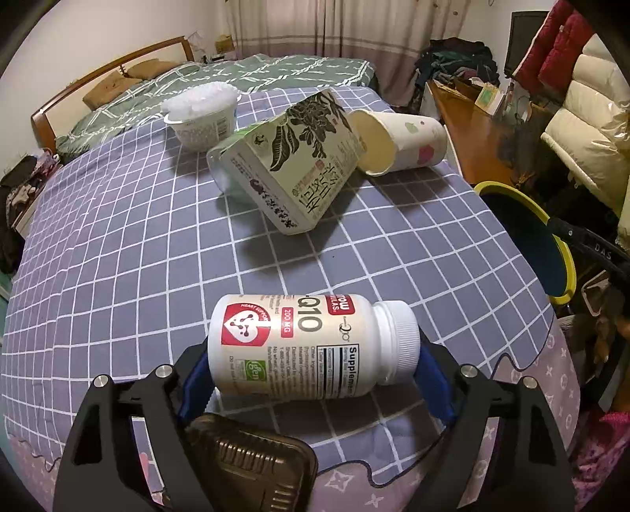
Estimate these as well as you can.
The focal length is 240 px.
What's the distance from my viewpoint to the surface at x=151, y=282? I'd estimate 14.7 cm.
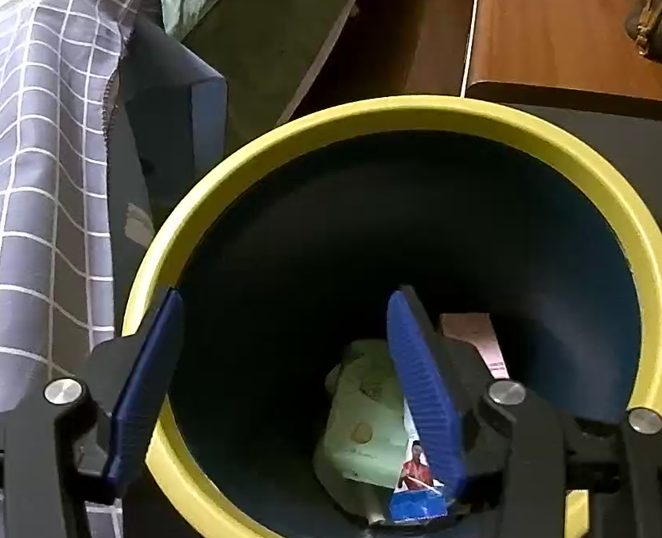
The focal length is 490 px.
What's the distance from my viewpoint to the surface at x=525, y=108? I'd estimate 44.1 cm.
